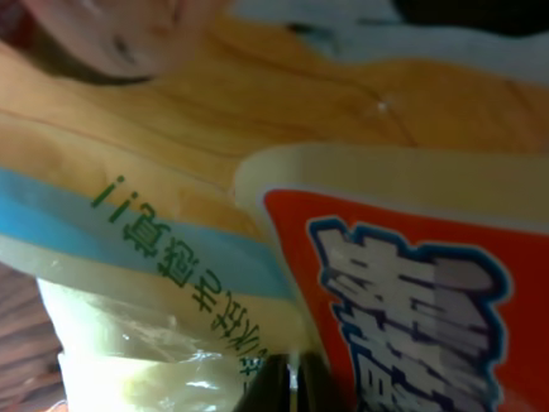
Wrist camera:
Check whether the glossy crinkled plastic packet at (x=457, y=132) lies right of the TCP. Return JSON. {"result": true}
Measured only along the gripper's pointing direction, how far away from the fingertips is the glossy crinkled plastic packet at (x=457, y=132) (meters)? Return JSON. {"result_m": 0.020}
